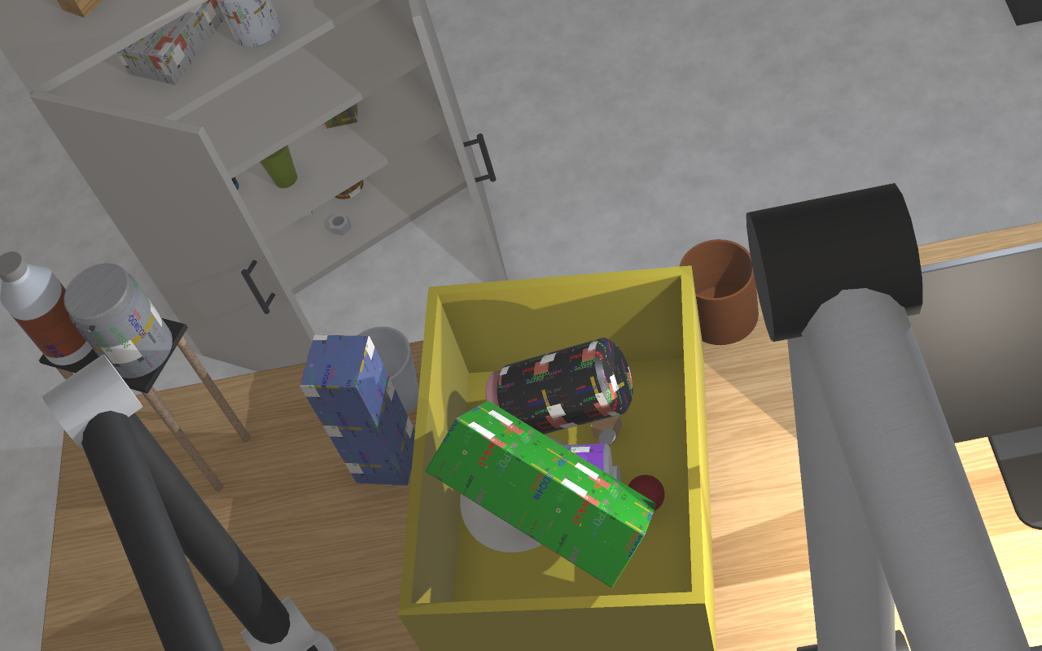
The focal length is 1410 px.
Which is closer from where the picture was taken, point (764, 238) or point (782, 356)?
point (764, 238)

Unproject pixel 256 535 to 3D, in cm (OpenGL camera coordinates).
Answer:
(-31.2, -24.9, -166.3)

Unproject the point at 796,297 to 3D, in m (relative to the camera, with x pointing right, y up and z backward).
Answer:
(0.173, 0.018, -0.883)

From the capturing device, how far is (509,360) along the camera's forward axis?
5.604 feet

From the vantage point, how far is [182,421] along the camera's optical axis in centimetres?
177.8

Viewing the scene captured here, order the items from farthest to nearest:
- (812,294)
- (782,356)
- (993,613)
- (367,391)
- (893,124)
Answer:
(893,124) → (782,356) → (367,391) → (812,294) → (993,613)

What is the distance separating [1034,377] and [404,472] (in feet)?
2.312

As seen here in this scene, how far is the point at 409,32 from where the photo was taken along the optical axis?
2599mm

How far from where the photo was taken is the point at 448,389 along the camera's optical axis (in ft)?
5.320

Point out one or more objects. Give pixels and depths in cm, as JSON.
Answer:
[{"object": "mug", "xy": [720, 279], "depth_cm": 172.8}, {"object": "box", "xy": [543, 490], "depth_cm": 130.5}]

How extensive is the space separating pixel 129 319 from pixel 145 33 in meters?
0.901

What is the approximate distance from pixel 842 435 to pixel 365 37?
1.900 metres

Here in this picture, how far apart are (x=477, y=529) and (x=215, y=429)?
1.319 feet

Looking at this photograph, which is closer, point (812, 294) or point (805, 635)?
point (812, 294)

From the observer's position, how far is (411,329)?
2.680 meters

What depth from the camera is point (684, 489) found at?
62.65 inches

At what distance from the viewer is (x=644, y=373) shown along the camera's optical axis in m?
1.689

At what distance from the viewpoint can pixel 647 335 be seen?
1.654 meters
